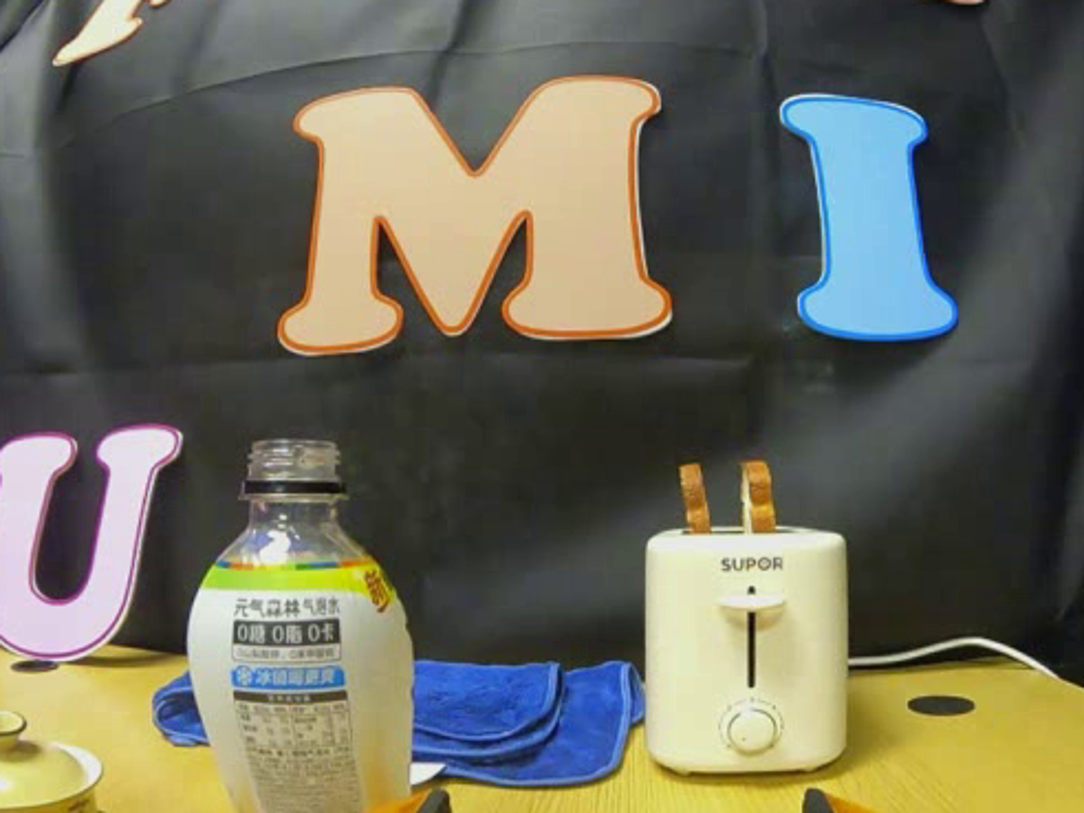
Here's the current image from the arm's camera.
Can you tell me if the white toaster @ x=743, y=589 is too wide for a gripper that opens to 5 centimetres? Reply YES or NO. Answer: YES
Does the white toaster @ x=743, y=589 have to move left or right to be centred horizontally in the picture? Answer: Left
